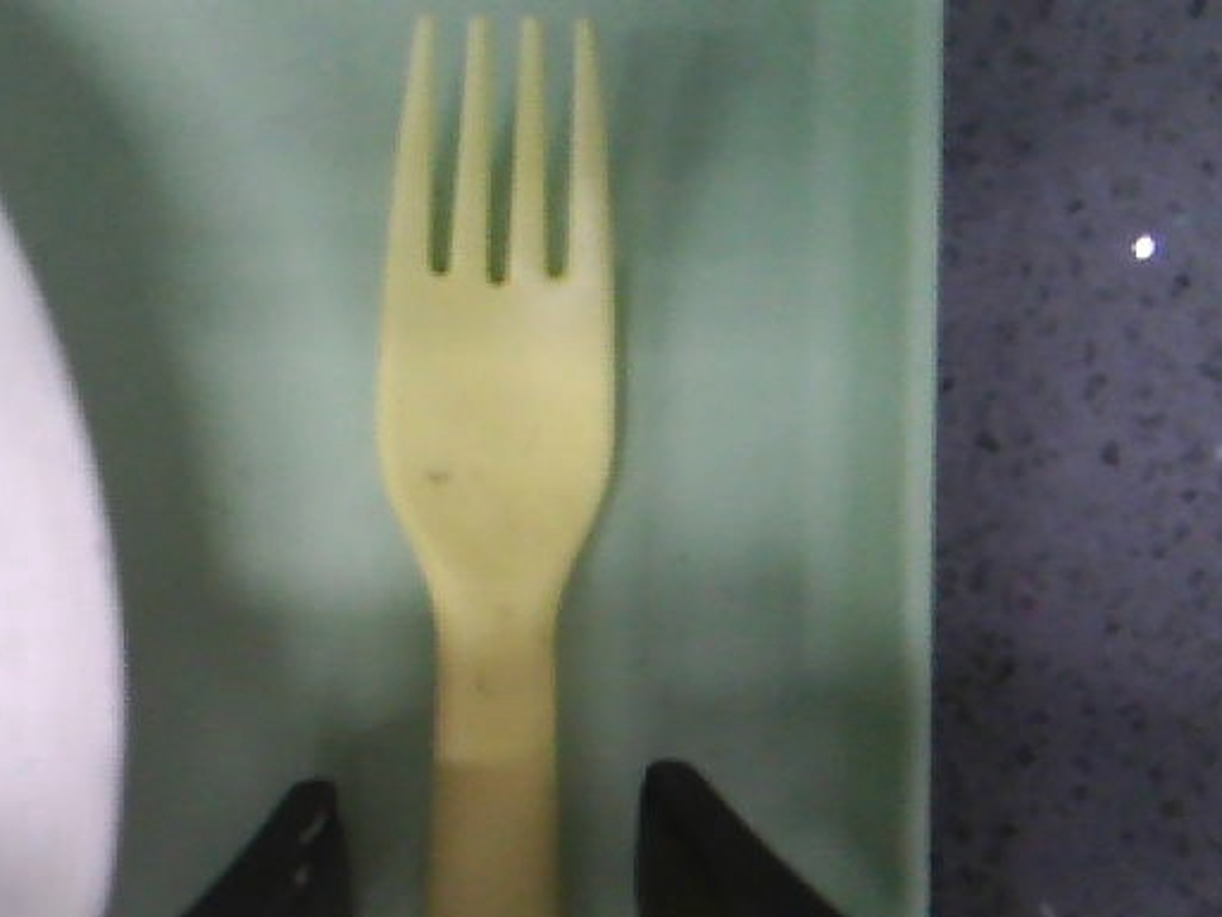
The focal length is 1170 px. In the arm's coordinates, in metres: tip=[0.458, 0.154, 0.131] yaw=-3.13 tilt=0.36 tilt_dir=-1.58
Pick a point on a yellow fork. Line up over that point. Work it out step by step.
Yellow fork: pixel (494, 358)
Where the gripper would land: (508, 853)
Gap right in the picture ~ 0.000 m
Gap up in the picture ~ 0.051 m
Picture right, in the arm's axes = (cos(yaw), sin(yaw)) = (cos(-3.13), sin(-3.13)) = (-1.000, -0.012)
Picture up, in the arm's axes = (-sin(yaw), cos(yaw)) = (0.012, -1.000)
Move = gap right * picture right + gap up * picture up = 0.000 * (-1.000, -0.012) + 0.051 * (0.012, -1.000) = (0.001, -0.051) m
New position = tip + move = (0.458, 0.154) + (0.001, -0.051) = (0.459, 0.103) m
Distance to move = sqrt(0.001**2 + (-0.051)**2) = 0.051 m
Already lined up (within 0.02 m)? 0.051 >= 0.02, so no
